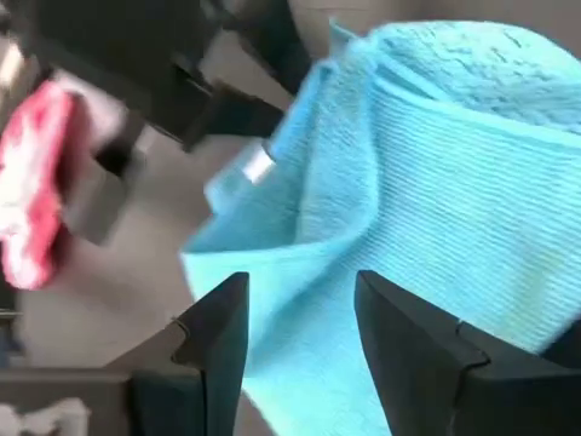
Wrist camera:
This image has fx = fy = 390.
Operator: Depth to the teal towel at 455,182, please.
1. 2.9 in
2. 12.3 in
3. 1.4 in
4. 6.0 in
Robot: 4
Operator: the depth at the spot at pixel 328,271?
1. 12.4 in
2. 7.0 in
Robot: 2
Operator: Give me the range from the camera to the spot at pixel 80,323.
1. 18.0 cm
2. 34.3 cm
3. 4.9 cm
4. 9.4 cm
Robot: 2
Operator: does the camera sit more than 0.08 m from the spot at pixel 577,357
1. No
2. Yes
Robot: 2
